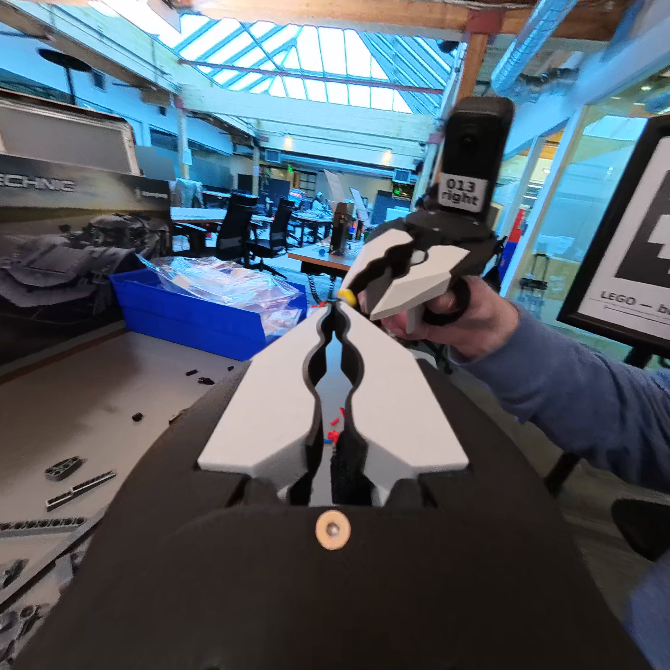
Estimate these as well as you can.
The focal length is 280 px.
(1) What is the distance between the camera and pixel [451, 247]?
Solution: 21.3 cm from the camera.
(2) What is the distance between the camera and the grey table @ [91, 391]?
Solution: 36.5 cm from the camera.
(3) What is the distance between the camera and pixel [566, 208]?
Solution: 339.0 cm from the camera.
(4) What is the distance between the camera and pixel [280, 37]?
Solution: 499.6 cm from the camera.
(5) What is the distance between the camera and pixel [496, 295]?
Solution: 26.8 cm from the camera.
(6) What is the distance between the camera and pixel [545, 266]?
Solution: 368.2 cm from the camera.
